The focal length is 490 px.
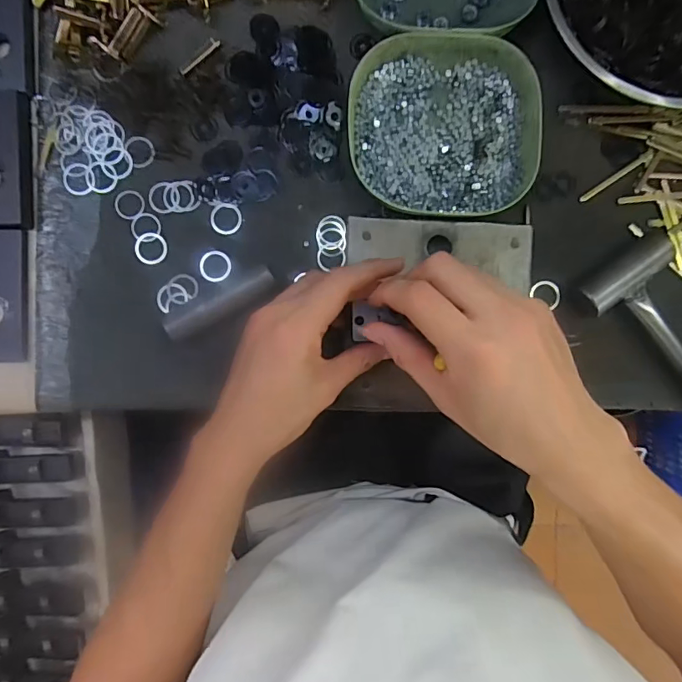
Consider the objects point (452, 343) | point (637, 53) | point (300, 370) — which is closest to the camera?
point (452, 343)

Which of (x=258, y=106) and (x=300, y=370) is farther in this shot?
(x=258, y=106)

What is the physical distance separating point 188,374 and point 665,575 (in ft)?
1.23

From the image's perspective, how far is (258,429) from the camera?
1.035 feet

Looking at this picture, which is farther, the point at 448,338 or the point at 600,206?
the point at 600,206

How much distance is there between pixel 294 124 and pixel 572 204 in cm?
24.1

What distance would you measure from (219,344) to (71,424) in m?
0.23

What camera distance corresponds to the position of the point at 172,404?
41.7 centimetres

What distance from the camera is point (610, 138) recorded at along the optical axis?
0.41 meters

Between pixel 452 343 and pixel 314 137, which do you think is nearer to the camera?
pixel 452 343

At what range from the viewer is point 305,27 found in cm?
40.7

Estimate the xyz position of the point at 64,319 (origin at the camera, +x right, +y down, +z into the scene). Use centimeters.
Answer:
(-22.6, -1.7, 40.2)

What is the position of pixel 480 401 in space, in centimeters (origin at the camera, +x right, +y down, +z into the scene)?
(7.6, 3.3, 26.8)

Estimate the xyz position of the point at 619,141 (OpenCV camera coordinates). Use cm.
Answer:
(23.5, -16.8, 41.3)

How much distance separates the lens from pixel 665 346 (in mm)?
399

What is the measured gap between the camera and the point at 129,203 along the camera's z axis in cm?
40.2

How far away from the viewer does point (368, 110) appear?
401 millimetres

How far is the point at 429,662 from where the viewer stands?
27.6cm

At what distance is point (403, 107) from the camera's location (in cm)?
40.4

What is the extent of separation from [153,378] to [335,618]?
232 millimetres

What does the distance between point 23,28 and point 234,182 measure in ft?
0.67

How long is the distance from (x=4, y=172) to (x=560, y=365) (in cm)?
42.7

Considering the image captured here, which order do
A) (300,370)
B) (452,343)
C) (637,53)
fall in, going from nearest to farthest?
(452,343) → (300,370) → (637,53)
